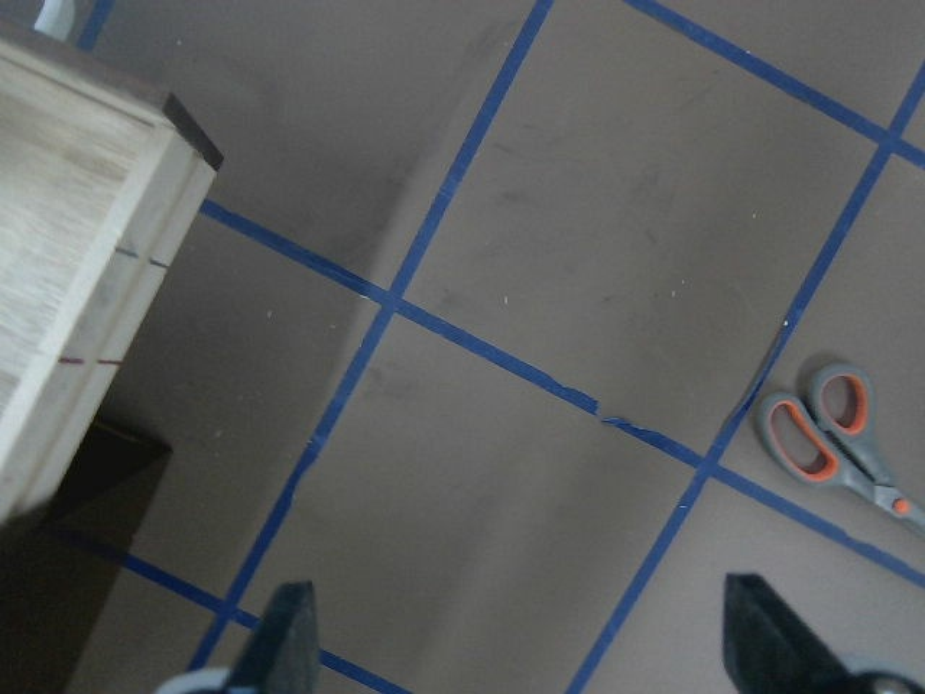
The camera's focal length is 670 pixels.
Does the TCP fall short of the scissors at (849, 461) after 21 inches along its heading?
nope
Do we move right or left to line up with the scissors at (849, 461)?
right
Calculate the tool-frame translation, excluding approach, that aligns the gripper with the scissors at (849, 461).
right by 9.3 inches, down by 1.8 inches
